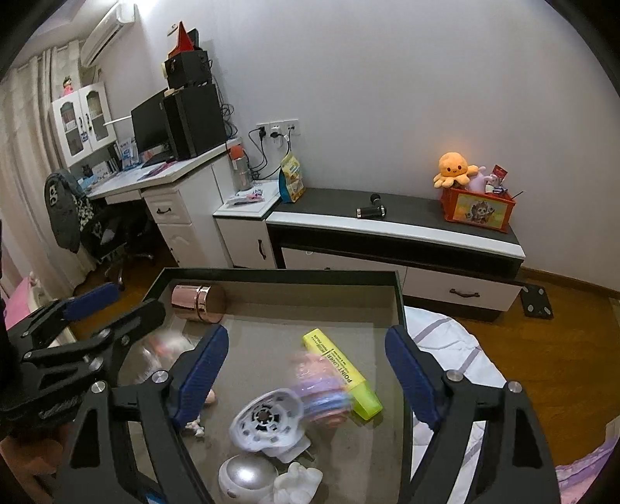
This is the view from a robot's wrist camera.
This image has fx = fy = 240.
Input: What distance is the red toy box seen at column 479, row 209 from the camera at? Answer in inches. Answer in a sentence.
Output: Relative to the camera, the red toy box seen at column 479, row 209 sits at a depth of 30.9 inches.
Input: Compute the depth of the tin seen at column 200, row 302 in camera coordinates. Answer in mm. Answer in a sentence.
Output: The range from the camera to the tin seen at column 200, row 302 is 236 millimeters.
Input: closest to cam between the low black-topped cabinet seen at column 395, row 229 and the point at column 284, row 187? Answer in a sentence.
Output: The nearer to the camera, of the low black-topped cabinet seen at column 395, row 229 and the point at column 284, row 187, is the low black-topped cabinet seen at column 395, row 229.
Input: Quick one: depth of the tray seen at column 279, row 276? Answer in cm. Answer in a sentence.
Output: From where the picture was taken, the tray seen at column 279, row 276 is about 24.5 centimeters away.
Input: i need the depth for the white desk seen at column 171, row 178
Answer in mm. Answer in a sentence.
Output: In camera coordinates, the white desk seen at column 171, row 178 has a depth of 845 millimeters.
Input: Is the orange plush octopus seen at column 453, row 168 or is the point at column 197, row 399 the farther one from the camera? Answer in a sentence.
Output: In terms of distance to the camera, between the orange plush octopus seen at column 453, row 168 and the point at column 197, row 399 the larger belongs to the orange plush octopus seen at column 453, row 168.
